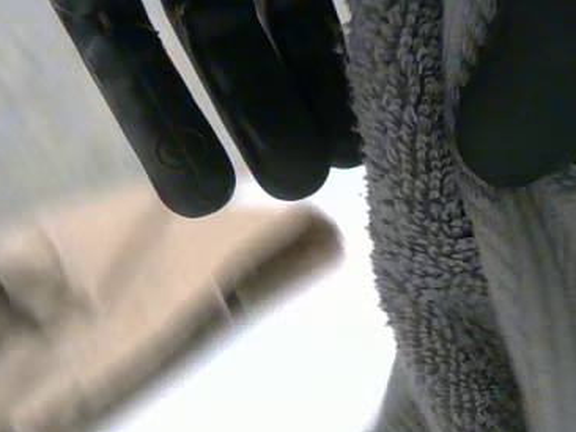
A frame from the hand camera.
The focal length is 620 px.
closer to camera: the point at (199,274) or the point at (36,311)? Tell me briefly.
Looks like the point at (199,274).
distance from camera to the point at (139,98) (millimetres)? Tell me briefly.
Roughly 123 mm from the viewpoint.
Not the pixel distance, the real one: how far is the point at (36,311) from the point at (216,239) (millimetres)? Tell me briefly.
I'd say 137 mm.
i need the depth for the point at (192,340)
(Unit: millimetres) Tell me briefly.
Looks like 334 mm.
